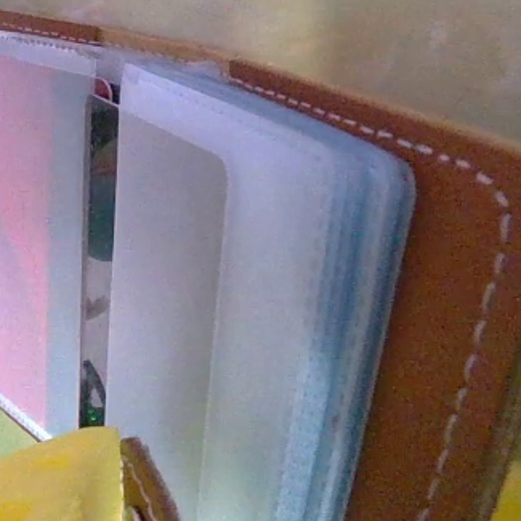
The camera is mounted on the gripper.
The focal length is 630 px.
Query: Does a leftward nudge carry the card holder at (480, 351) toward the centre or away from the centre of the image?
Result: Toward the centre
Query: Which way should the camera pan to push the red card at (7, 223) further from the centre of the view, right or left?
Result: Right
